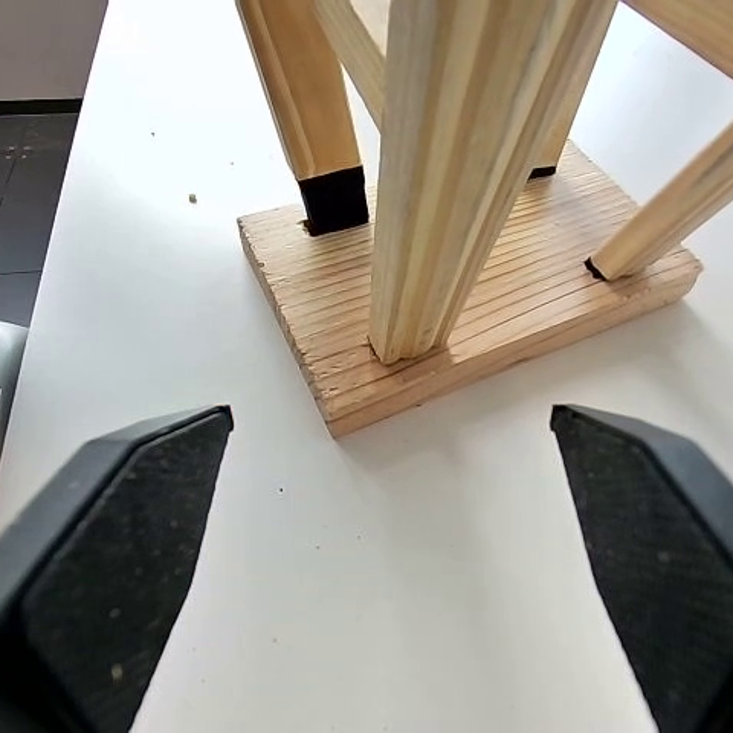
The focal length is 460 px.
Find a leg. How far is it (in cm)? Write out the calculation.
Location: (300, 67)
Opposite edges: (275, 120), (345, 97)
Apparent span = sqrt((345 - 275)**2 + (120 - 97)**2) = 74 px
True span ~ 3.1 cm
Distance from the camera = focal length * true span / apparent span = 460 * 3.1 / 74 = 19.3 cm
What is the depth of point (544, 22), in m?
0.082
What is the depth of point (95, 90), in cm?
32.2
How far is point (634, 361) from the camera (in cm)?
23.6
